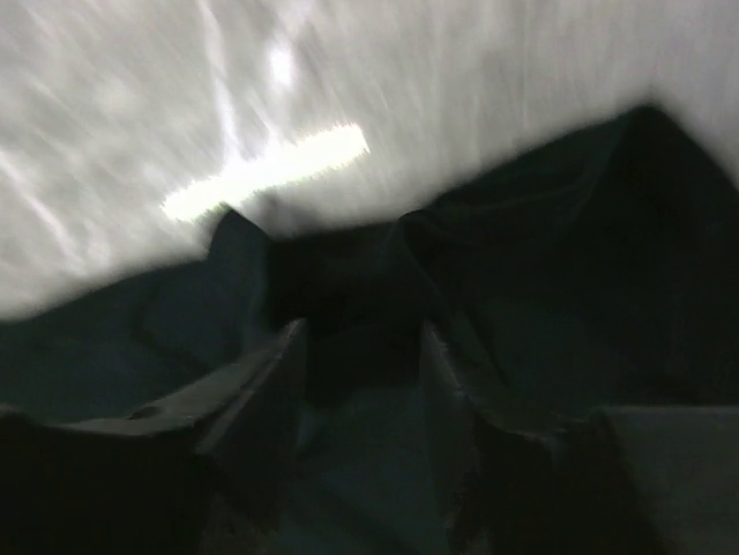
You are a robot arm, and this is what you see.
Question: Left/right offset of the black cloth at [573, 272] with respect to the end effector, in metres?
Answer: Right by 0.081 metres

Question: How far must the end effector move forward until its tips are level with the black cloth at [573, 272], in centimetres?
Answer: 3.4 centimetres

